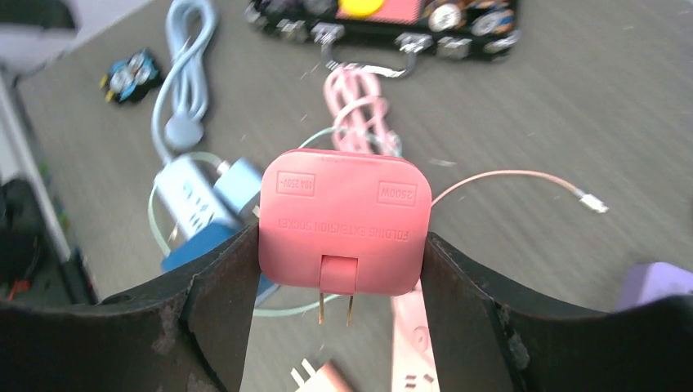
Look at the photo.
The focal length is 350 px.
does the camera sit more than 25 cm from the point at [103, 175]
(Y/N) Y
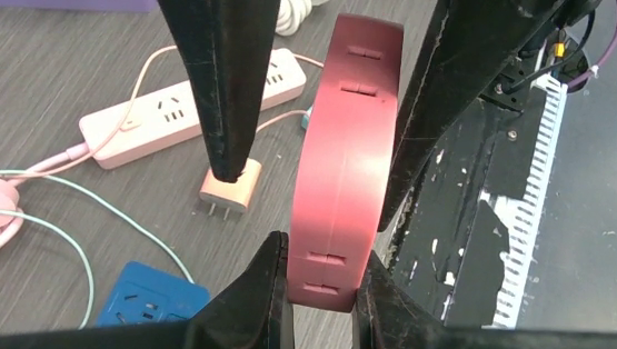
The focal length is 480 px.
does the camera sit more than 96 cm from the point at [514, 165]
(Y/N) N
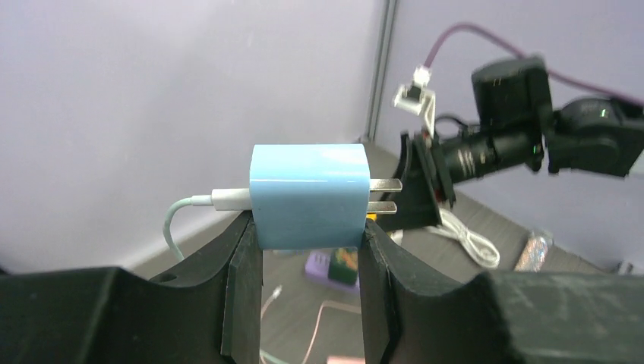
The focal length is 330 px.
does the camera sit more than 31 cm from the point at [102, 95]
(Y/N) Y
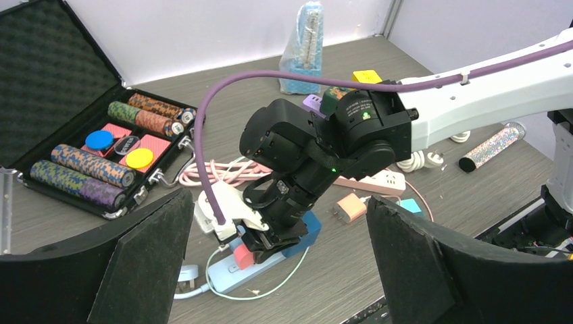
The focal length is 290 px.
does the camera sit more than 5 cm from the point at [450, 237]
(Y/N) Y
